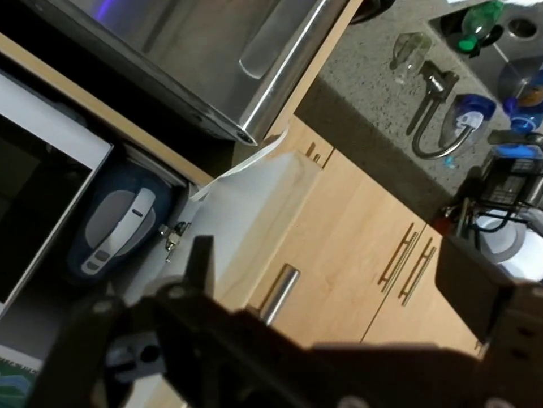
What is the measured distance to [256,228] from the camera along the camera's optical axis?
0.735 feet

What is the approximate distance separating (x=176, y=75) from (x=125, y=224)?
274mm

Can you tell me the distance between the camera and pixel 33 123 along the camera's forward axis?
1.624 ft

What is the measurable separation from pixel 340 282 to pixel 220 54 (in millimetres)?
893

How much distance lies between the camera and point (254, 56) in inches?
19.45

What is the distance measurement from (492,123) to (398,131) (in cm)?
51.3

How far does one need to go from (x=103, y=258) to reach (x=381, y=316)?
94.7cm

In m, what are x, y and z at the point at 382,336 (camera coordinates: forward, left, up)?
(1.320, -0.343, -0.413)

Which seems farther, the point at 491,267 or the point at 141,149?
the point at 141,149

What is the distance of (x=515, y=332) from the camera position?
9.5 cm

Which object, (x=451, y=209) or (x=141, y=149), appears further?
(x=451, y=209)

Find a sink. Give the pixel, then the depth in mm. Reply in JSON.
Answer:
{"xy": [520, 51], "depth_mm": 1574}

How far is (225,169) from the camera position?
636 mm

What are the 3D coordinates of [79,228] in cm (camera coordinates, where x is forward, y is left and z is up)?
(62.1, 29.6, -3.8)

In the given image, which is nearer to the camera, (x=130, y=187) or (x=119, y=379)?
(x=119, y=379)

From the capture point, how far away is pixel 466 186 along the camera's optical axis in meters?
2.021

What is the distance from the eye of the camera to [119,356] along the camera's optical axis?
10.2 cm

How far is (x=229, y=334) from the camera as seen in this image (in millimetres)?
90
